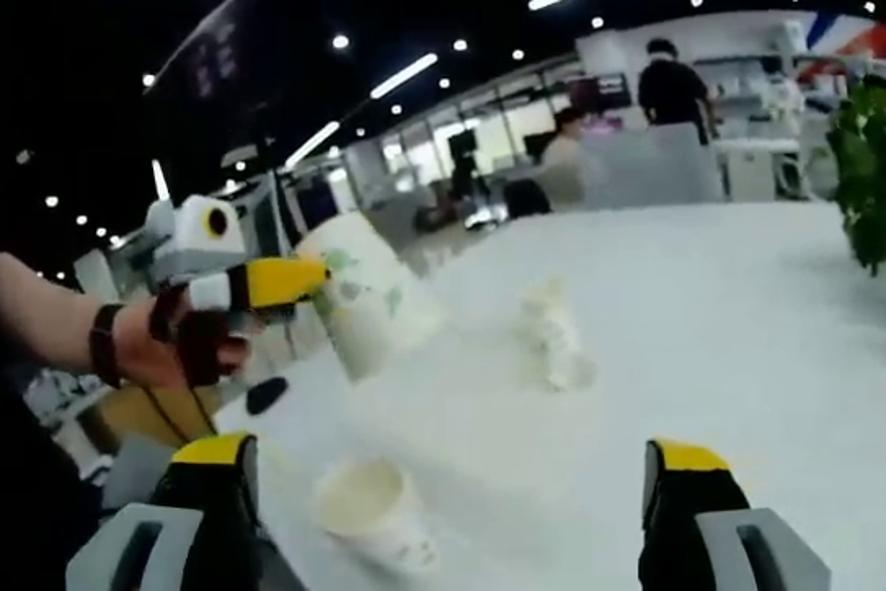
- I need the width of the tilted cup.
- roughly 5.8 cm
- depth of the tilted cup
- Roughly 18.3 cm from the viewpoint.
